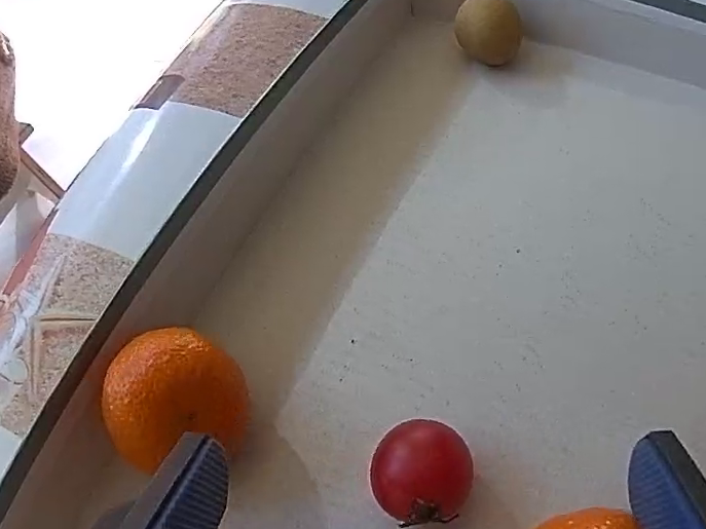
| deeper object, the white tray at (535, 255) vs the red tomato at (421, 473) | The white tray |
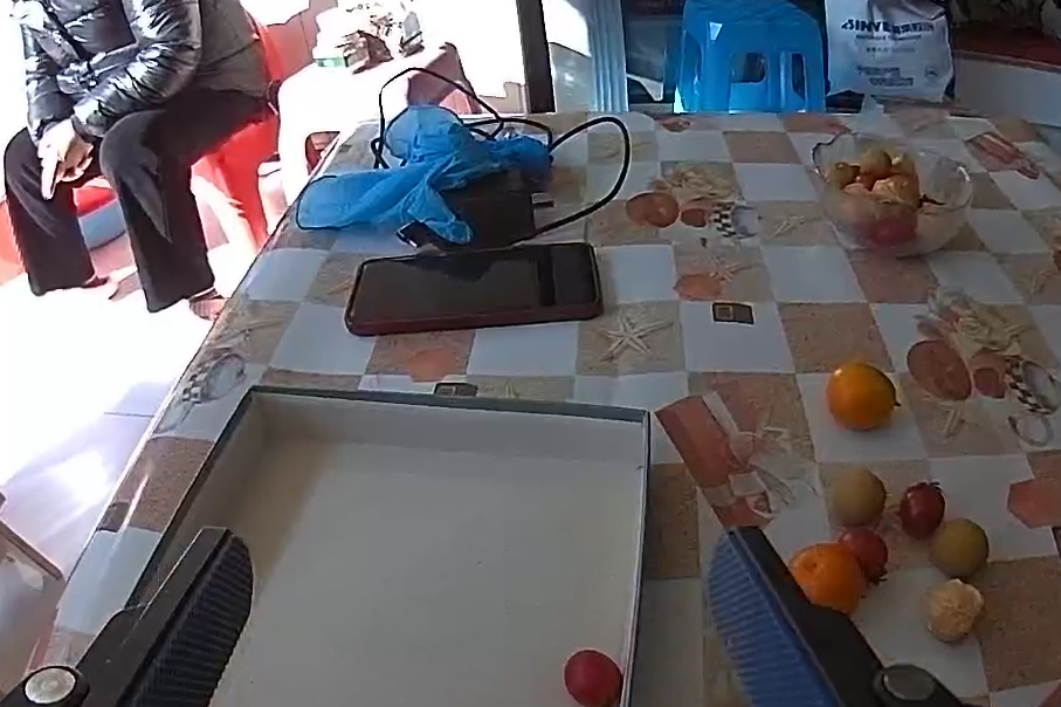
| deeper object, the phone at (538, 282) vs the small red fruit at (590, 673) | The phone |
